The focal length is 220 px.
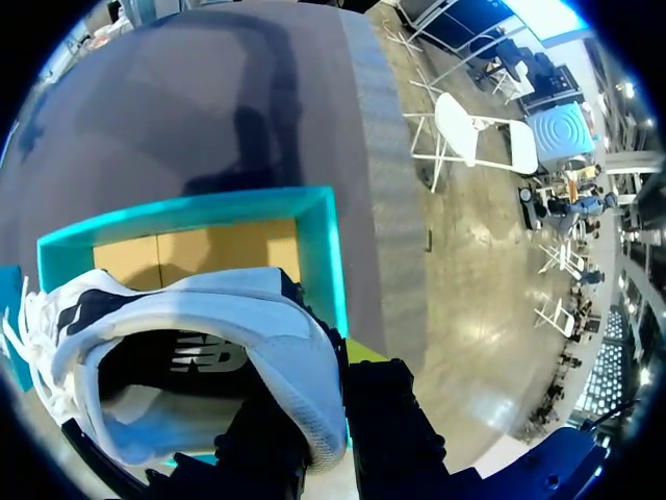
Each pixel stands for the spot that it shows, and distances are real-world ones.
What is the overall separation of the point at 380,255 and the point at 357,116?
257mm

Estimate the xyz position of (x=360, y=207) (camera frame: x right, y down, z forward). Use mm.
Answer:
(47, -76, 344)

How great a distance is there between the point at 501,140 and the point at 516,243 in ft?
4.210

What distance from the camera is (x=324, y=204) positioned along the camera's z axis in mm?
185

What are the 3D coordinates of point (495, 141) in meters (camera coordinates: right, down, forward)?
(1.915, -1.327, 1.768)

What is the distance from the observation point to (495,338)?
1.791 meters

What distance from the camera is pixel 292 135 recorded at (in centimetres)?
30.5

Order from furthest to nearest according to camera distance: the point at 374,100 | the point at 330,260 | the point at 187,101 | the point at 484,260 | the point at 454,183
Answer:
1. the point at 484,260
2. the point at 454,183
3. the point at 374,100
4. the point at 187,101
5. the point at 330,260

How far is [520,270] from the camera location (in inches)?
76.46

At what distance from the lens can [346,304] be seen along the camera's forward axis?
34.0 centimetres

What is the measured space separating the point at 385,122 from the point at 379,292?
1.053ft

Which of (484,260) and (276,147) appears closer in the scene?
(276,147)

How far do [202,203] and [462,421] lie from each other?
314.5 cm

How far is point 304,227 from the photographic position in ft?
0.845

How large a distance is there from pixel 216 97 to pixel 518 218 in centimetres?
295.5

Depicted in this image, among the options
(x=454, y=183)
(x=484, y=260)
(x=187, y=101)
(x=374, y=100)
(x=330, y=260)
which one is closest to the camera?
(x=330, y=260)

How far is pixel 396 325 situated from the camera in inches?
14.85

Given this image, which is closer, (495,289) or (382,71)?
(382,71)

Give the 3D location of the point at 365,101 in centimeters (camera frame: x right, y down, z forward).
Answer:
(6.7, -29.8, 34.9)

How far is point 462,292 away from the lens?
1.510 metres

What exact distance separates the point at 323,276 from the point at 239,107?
30.0 centimetres

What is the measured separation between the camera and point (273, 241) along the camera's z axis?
29.4 cm

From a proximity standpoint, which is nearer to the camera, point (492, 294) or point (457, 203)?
point (457, 203)
